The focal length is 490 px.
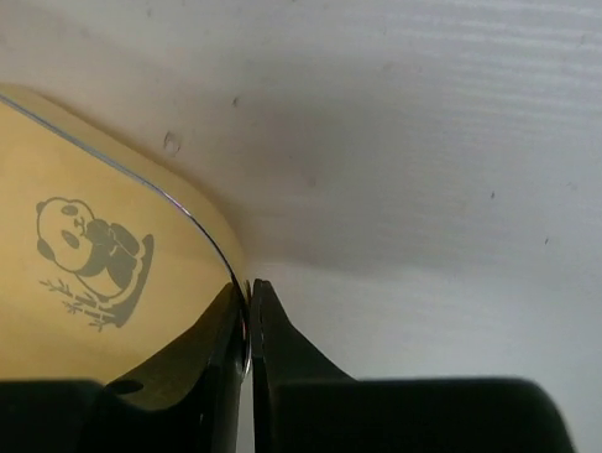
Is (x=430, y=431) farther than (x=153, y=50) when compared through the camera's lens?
No

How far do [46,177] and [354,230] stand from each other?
0.104m

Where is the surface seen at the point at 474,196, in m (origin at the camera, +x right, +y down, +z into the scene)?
(0.049, -0.009, 0.142)

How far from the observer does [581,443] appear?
6.76 inches

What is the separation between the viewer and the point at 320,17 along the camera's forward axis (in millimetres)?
129

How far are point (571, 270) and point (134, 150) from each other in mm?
138

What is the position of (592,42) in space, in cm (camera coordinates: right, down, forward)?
(6.8, -4.3, 11.7)

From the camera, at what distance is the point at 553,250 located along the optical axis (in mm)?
143

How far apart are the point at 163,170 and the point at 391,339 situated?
95 mm

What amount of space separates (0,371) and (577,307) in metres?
0.197

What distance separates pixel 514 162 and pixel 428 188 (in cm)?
2.3

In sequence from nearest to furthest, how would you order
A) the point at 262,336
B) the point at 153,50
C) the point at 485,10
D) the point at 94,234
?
the point at 262,336
the point at 485,10
the point at 153,50
the point at 94,234

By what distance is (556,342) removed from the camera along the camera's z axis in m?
0.157

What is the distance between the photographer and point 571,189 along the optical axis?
5.24 inches

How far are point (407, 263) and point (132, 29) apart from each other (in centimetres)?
10.9

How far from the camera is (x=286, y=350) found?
0.296 ft

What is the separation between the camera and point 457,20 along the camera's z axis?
0.123 metres

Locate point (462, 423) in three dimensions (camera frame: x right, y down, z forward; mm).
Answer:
(10, 13, 32)

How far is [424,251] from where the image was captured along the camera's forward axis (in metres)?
0.153

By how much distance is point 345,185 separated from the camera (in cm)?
14.8

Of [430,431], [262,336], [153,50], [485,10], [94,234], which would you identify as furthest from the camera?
[94,234]

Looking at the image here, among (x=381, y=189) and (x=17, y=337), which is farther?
(x=17, y=337)

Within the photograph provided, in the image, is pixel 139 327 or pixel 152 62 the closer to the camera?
pixel 152 62
